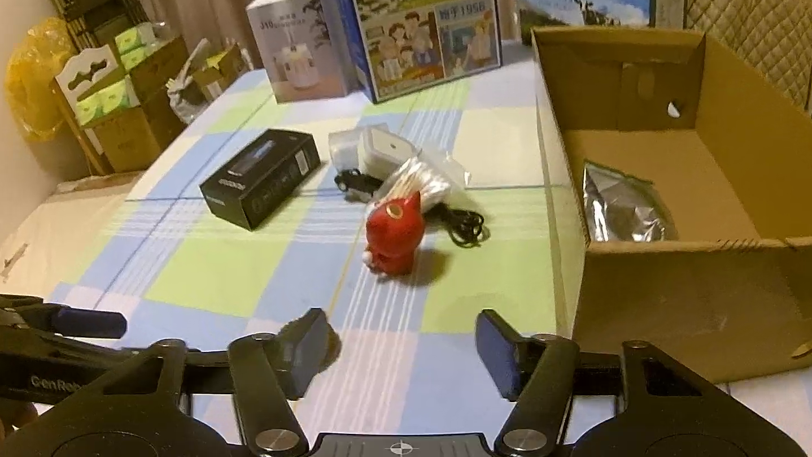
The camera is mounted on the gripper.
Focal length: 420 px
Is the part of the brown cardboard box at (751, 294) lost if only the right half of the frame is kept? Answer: no
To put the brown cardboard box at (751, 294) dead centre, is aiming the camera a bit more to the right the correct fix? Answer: yes
